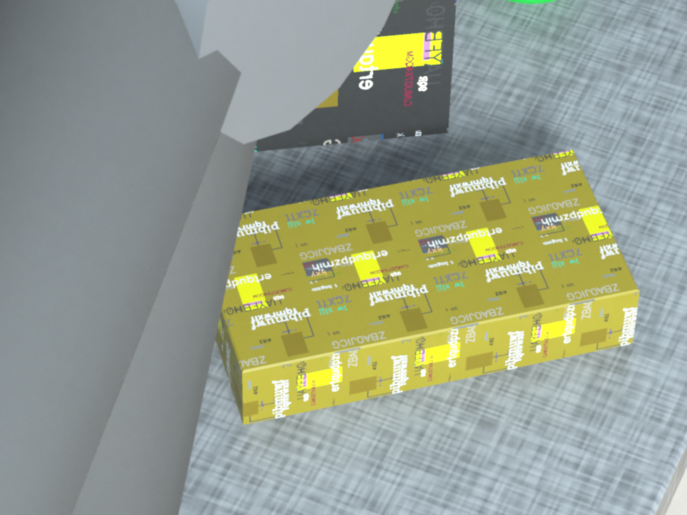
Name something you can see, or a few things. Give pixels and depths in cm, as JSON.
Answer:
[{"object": "box", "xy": [421, 286], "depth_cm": 113.8}]

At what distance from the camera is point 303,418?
113.5 centimetres

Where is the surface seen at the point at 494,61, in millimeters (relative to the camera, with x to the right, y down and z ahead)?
(72, -94, 1284)

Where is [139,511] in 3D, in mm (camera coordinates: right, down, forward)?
(-64, 80, 842)

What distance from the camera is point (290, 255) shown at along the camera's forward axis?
3.770 feet

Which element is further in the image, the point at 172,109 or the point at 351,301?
the point at 351,301

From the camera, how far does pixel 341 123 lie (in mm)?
1234

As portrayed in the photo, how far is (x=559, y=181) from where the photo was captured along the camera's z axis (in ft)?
3.874

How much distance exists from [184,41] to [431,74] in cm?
53.1

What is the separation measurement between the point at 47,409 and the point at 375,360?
0.486m

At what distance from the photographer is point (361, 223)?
1.162m

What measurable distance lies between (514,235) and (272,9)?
17.90 inches

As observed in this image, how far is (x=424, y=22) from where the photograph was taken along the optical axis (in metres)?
1.195

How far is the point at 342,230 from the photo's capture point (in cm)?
115.9

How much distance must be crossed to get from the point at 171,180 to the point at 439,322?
448mm

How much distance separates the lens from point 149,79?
684 millimetres

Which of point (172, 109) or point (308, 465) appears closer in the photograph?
point (172, 109)

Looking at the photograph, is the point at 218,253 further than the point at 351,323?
No
